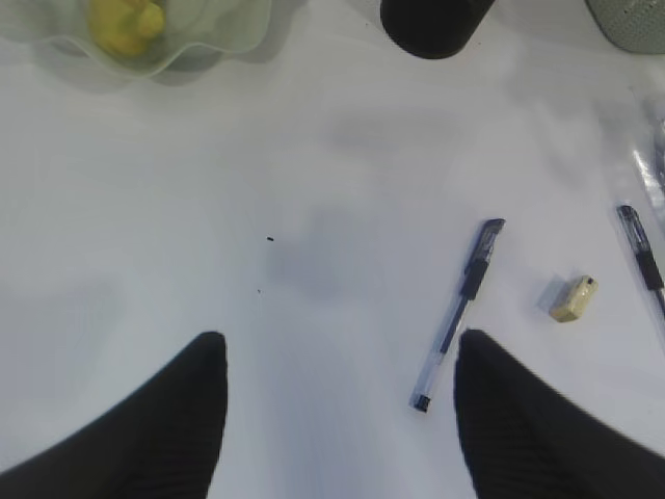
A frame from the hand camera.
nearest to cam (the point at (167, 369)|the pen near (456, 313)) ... point at (167, 369)
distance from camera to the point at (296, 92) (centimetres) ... 38.0
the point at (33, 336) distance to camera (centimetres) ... 29.4
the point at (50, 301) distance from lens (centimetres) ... 30.1
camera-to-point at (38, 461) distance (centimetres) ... 7.0
